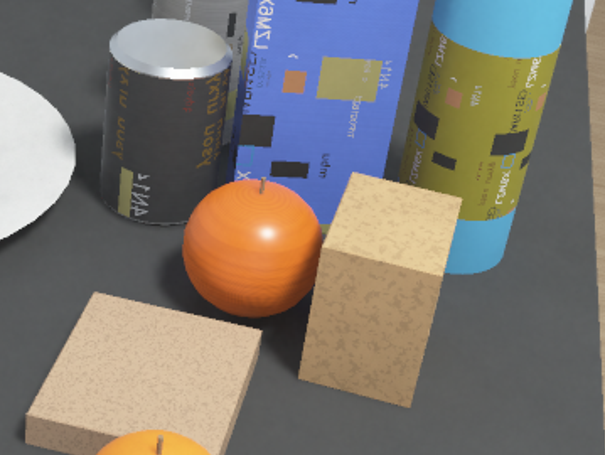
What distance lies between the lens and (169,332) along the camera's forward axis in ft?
2.35

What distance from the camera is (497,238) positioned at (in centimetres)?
83.6

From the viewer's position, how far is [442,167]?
802 mm

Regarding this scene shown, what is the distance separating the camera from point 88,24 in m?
1.06

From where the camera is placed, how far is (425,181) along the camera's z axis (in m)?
0.81

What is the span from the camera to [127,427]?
652 mm

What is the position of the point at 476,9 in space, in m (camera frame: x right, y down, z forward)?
(0.096, -0.121, 0.747)

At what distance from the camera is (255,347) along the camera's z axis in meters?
0.72

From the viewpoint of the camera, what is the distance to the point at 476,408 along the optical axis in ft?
2.40

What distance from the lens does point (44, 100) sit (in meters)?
0.91
